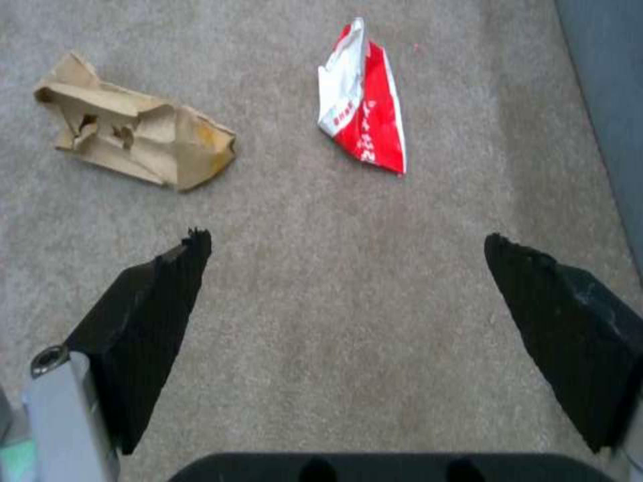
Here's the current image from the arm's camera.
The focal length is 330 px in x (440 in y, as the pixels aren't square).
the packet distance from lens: 14.2 inches
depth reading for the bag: 12.3 inches
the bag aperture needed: 3.1 inches
